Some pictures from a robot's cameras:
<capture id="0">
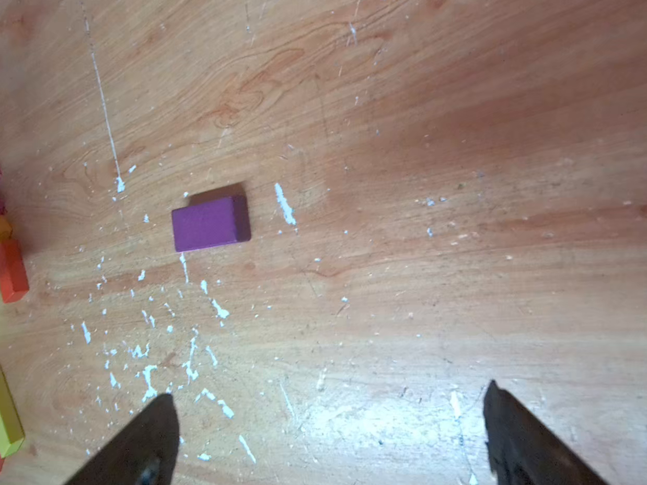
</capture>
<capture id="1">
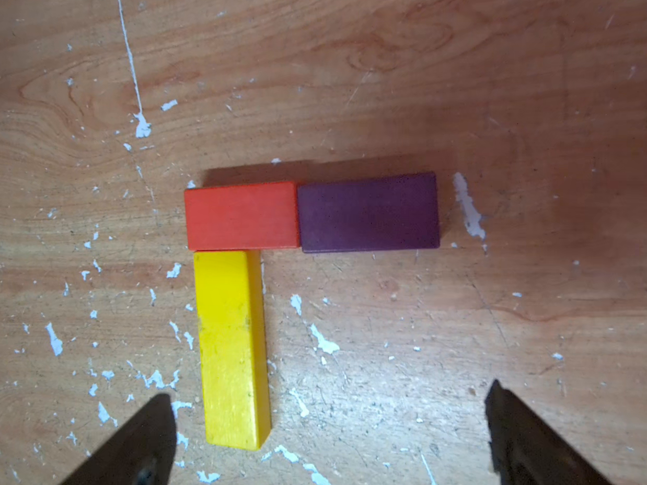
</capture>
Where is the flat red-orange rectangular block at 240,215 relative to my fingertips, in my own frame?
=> left 4.4 centimetres, up 1.3 centimetres, forward 8.4 centimetres
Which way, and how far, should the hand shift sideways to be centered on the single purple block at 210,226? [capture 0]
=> left 8.4 centimetres
